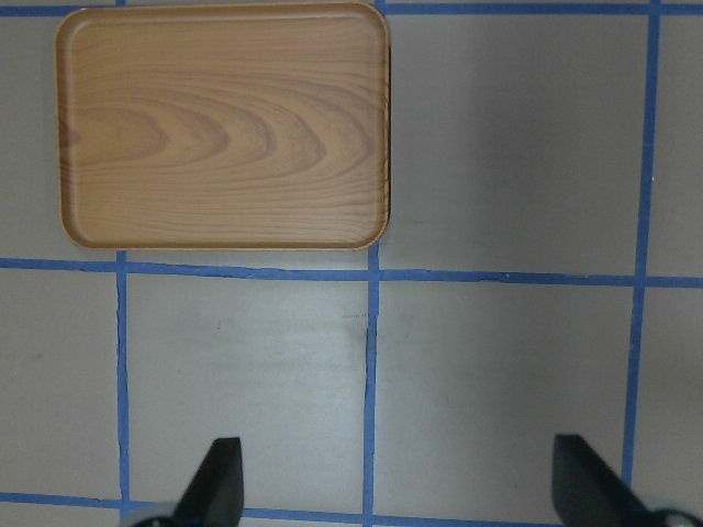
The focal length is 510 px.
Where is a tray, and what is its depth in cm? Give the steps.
Pixel: (223, 126)
Opposite edges: (58, 126), (387, 126)
Span in the image = 387 - 58 = 329 px
Real span ≈ 30.9 cm
Depth = focal length · real span / span in the image = 510 · 30.9 / 329 = 47.9 cm
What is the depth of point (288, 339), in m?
0.486
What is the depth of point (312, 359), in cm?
48.6
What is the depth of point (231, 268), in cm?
48.3
